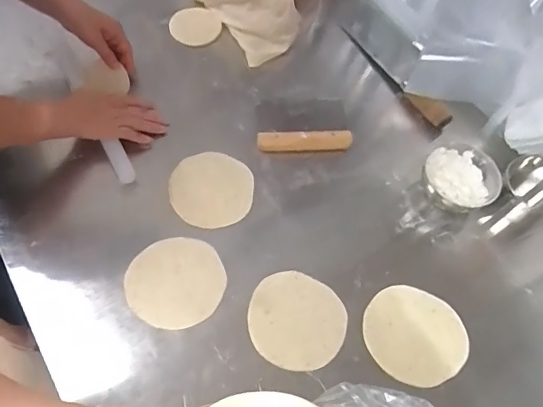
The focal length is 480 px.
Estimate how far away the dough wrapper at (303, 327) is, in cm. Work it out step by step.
Edges: (296, 271), (296, 371)
Actual size: about 13.7 cm
Size in pixels = 371 - 271 = 100 px
Depth = focal length * actual size / size in pixels = 480 * 13.7 / 100 = 65.8 cm
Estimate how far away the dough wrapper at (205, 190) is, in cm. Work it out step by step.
Edges: (168, 189), (254, 189)
Actual size: about 13.1 cm
Size in pixels = 254 - 168 = 86 px
Depth = focal length * actual size / size in pixels = 480 * 13.1 / 86 = 73.1 cm
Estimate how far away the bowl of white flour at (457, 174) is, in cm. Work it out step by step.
Edges: (422, 178), (502, 178)
Actual size: about 12.0 cm
Size in pixels = 502 - 422 = 80 px
Depth = focal length * actual size / size in pixels = 480 * 12.0 / 80 = 72.0 cm
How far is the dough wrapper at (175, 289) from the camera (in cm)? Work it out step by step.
Edges: (123, 283), (227, 283)
Actual size: about 14.4 cm
Size in pixels = 227 - 123 = 104 px
Depth = focal length * actual size / size in pixels = 480 * 14.4 / 104 = 66.5 cm
